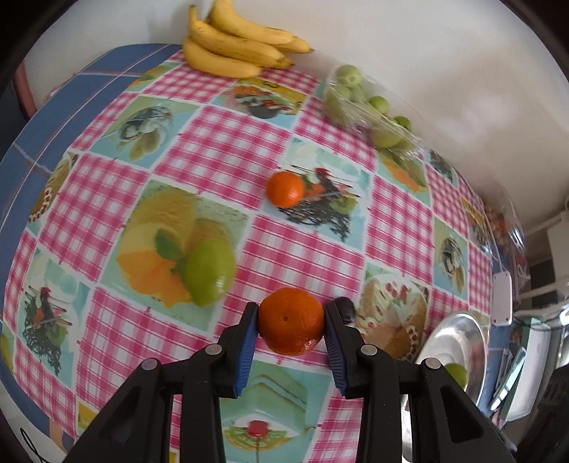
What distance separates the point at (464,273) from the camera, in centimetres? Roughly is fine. roughly 29 centimetres
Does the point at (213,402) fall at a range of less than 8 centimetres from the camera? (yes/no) yes
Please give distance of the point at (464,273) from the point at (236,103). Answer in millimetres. roughly 448 millimetres
